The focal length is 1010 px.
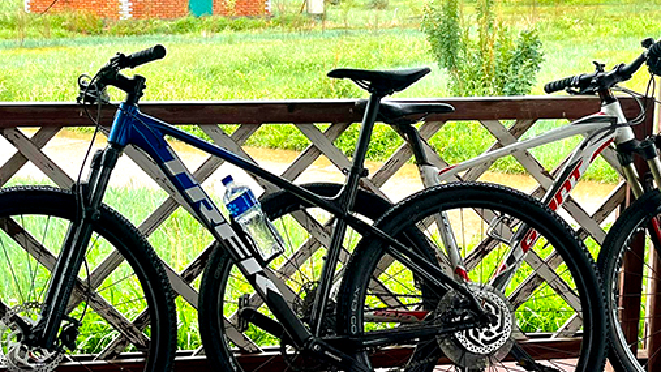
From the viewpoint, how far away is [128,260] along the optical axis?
6.83 feet

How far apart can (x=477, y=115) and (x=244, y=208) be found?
642 millimetres

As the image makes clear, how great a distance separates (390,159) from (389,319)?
1.36ft

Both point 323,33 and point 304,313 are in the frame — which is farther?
point 323,33

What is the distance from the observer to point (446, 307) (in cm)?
215

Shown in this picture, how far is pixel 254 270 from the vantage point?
209 cm

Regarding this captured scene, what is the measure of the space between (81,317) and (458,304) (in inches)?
41.6

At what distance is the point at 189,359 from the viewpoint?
235 centimetres

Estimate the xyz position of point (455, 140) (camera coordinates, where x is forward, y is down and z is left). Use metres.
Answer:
(5.28, -0.24, -0.65)

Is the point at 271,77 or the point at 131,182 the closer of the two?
the point at 131,182

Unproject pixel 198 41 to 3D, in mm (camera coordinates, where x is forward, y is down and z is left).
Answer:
(5359, -775, 705)

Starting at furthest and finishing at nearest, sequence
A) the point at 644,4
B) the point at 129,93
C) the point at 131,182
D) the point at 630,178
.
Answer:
the point at 644,4, the point at 131,182, the point at 630,178, the point at 129,93

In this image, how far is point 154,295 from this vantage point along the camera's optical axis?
6.75ft

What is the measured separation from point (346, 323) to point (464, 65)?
4020 mm

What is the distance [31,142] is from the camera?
2179 millimetres

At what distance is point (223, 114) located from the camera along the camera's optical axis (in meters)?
2.23

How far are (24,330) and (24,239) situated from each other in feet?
0.82

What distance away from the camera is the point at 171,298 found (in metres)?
2.07

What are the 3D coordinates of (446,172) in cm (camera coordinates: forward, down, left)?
(228, -3, -26)

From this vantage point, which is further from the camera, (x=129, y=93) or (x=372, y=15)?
(x=372, y=15)

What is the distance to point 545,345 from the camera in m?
2.56

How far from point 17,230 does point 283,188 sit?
1.93 ft

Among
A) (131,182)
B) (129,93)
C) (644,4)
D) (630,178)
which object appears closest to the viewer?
(129,93)
